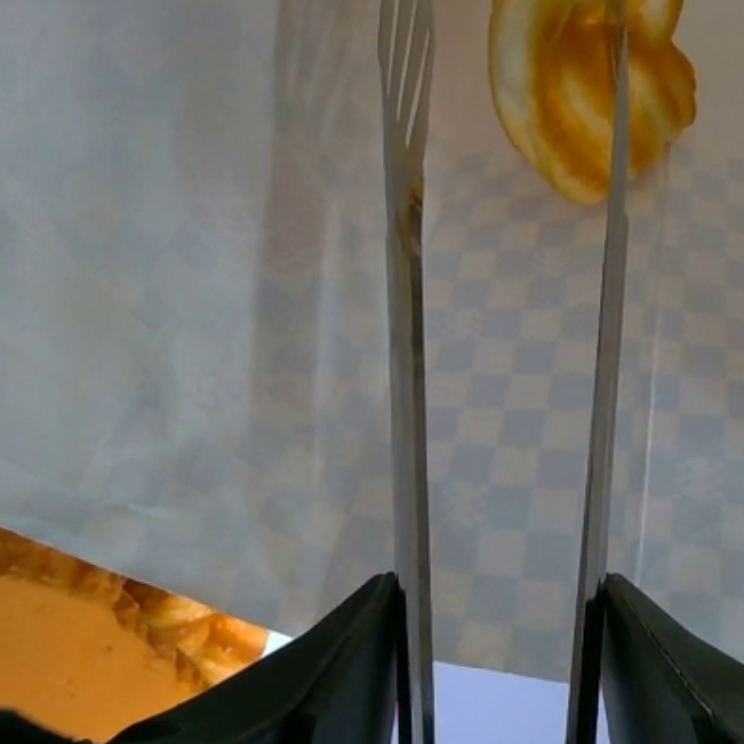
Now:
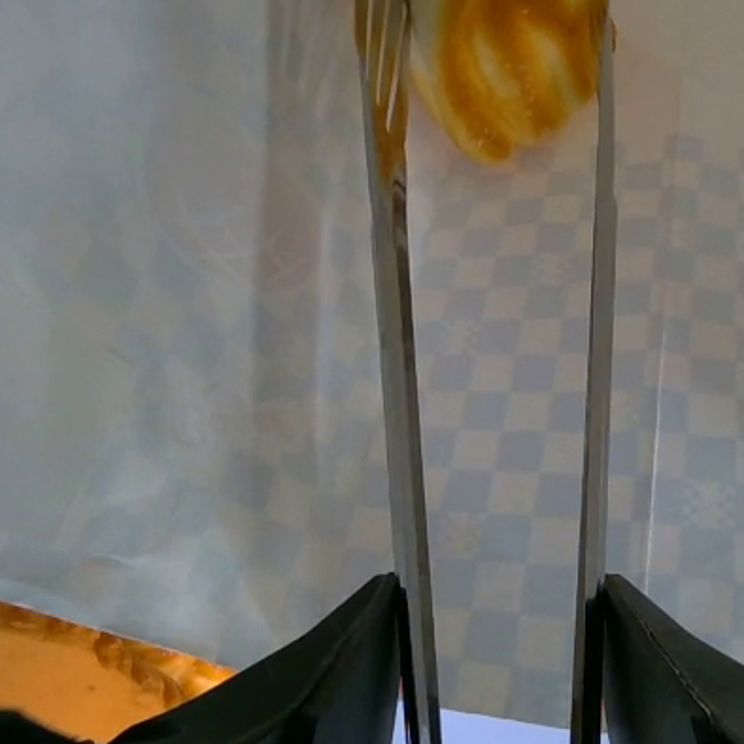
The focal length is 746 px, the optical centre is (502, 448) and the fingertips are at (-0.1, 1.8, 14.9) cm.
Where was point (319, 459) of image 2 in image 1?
[328, 431]
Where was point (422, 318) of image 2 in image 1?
[429, 307]
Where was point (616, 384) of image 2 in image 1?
[620, 378]
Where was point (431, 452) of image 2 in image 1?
[436, 428]
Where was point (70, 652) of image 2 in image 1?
[91, 608]
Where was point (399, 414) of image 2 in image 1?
[406, 418]
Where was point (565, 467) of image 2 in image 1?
[565, 444]
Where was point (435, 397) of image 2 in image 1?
[440, 377]
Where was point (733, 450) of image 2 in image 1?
[722, 428]
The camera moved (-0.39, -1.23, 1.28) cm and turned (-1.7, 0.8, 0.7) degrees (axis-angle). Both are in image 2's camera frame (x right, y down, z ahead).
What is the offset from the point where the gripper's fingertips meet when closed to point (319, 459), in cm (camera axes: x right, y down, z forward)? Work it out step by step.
Match in image 1: (328, 431)
Lens distortion: small
Without the rotation = (328, 431) rotated by (1.7, -0.8, -0.7) degrees = (316, 411)
Shift in y = 411 - 459 = -48 px
Pixels from centre = 411 - 448 = -37 px
Depth = (focal length * move down - pixels from centre * move ahead) / shift = (746 * (-1.23) - (-37) * 1.28) / (-48) = (-917.58 - (-47.36)) / (-48) = -870.22 / (-48) = 18.1 cm
Right of the camera = (x - centre x) * depth / focal length = (319 - 502) * 18.1 / 746 = -4.4 cm
Down from the camera = (y - centre y) * depth / focal length = (459 - 448) * 18.1 / 746 = 0.3 cm
From the fingertips = (right, down, depth) - fingertips = (-4.4, 0.3, 18.1) - (-0.1, 1.8, 14.9) = (-4.3, -1.5, 3.2) cm
Between the fingers? no
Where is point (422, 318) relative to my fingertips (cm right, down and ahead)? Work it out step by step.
Match in image 1: (429, 307)
Lens distortion: small
Without the rotation = (429, 307) rotated by (1.7, -0.8, -0.7) degrees = (416, 285)
Shift in y = 285 - 318 = -33 px
Pixels from centre = 285 - 448 = -163 px
Depth = (focal length * move down - pixels from centre * move ahead) / shift = (746 * (-1.23) - (-163) * 1.28) / (-33) = (-917.58 - (-208.64)) / (-33) = -708.94 / (-33) = 21.5 cm
Right of the camera = (x - centre x) * depth / focal length = (422 - 502) * 21.5 / 746 = -2.3 cm
Down from the camera = (y - centre y) * depth / focal length = (318 - 448) * 21.5 / 746 = -3.7 cm
From the fingertips = (right, down, depth) - fingertips = (-2.3, -3.7, 21.5) - (-0.1, 1.8, 14.9) = (-2.2, -5.5, 6.6) cm
Between the fingers? no
